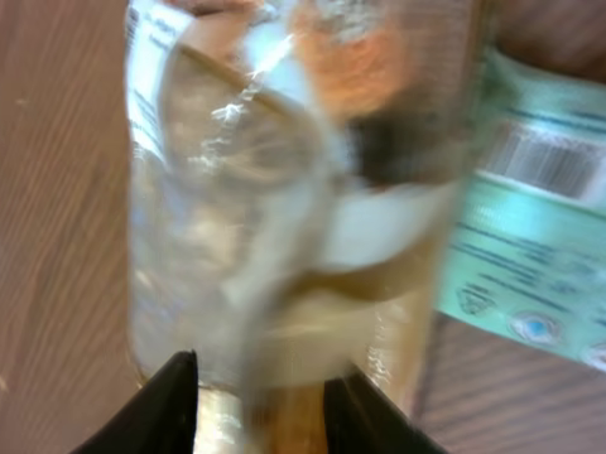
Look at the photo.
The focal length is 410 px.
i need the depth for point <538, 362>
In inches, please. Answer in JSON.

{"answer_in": 5.9}

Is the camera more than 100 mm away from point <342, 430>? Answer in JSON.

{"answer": false}

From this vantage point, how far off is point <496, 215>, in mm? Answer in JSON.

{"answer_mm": 136}

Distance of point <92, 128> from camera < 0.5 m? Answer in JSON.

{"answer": true}

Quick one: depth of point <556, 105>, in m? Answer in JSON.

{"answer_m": 0.121}

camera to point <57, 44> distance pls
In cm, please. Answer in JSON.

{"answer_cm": 18.7}

